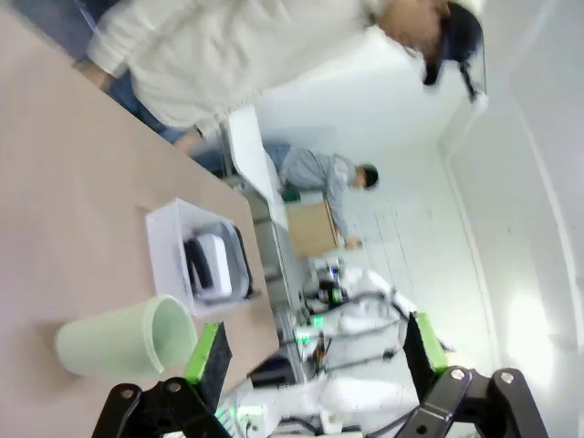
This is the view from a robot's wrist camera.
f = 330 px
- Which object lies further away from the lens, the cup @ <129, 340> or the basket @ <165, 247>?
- My answer is the basket.
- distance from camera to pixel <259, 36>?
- Pixel <259, 36> sits about 23.5 inches away.
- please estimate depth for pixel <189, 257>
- The camera is 26.3 inches from pixel <189, 257>.
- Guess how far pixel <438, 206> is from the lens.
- Roughly 132.5 inches from the viewpoint.
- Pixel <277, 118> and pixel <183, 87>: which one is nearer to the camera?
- The nearer one is pixel <183, 87>.
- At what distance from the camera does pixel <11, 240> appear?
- 10.8 inches from the camera.
